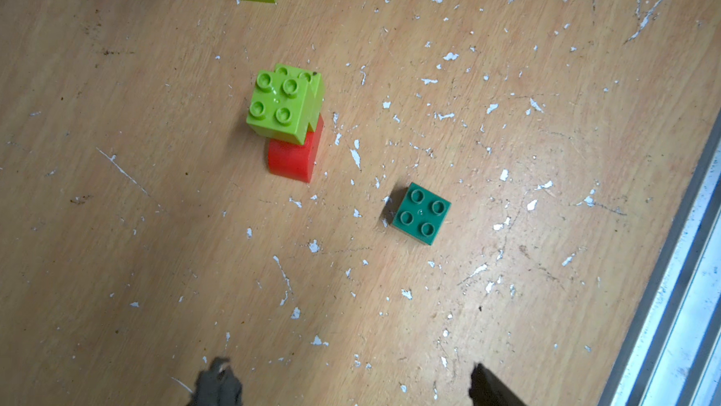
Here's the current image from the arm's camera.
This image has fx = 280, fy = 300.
the red brick at pixel (x=292, y=158) less than 0.2 m from the end effector fingertips
A) No
B) Yes
B

Which one's closer to my fingers, the brushed metal rail or the lime green brick at pixel (x=281, y=102)?
A) the lime green brick
B) the brushed metal rail
A

How would you describe where the dark green brick at pixel (x=420, y=213) is, relative to the fingers, on all three gripper axes?
A) right 0.05 m; up 0.01 m; forward 0.12 m
B) left 0.05 m; up 0.01 m; forward 0.12 m
A

